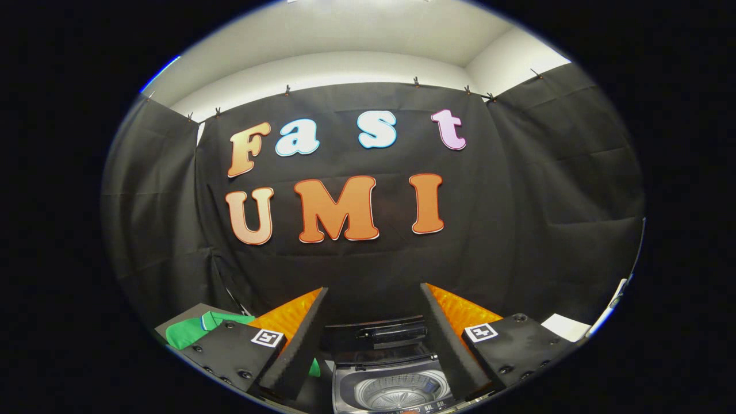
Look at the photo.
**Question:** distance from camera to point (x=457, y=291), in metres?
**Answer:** 0.877 metres.

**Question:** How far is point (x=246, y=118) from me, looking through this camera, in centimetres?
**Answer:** 81.6 centimetres.

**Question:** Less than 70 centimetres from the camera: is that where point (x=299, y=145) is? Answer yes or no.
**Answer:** No.

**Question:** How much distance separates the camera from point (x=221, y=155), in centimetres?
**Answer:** 78.7 centimetres.

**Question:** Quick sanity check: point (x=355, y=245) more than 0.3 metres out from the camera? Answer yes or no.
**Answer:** Yes.

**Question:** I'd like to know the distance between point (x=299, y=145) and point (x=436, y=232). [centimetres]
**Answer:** 86.5 centimetres.

